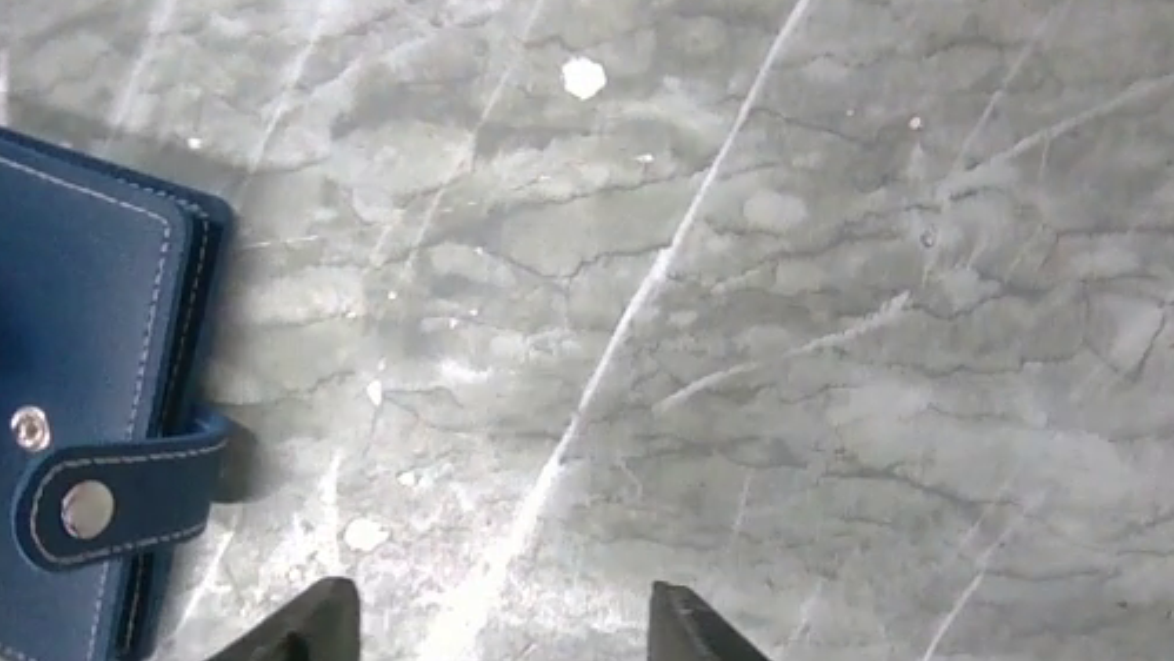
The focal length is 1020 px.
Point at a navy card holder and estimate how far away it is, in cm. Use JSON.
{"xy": [36, 257], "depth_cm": 19.0}
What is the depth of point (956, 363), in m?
0.17
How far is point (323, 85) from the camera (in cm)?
18.6
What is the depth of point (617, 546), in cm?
19.2
